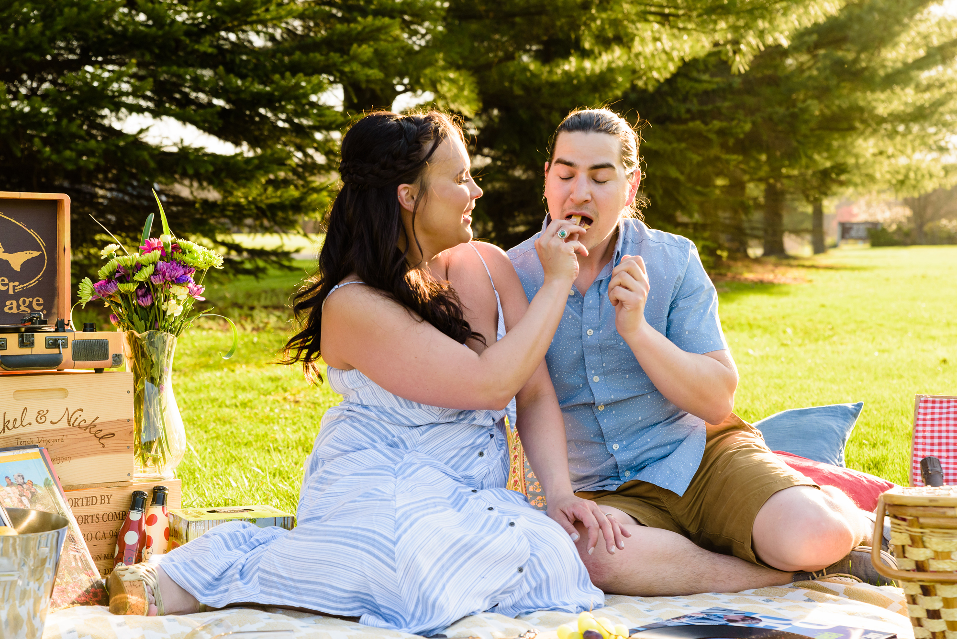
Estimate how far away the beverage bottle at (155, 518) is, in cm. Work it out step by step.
Edges: (157, 485), (157, 554)
Real size ≈ 22.4 cm
Size in the image = 554 − 485 = 69 px
Focal length ≈ 810 px
Depth = focal length × real size ÷ size in the image = 810 × 22.4 ÷ 69 = 263.0 cm
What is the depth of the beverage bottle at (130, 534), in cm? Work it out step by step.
Edges: (139, 490), (127, 565)
Real size ≈ 23.9 cm
Size in the image = √((139 − 127)² + (565 − 490)²) = 76 px
Depth = focal length × real size ÷ size in the image = 810 × 23.9 ÷ 76 = 254.7 cm
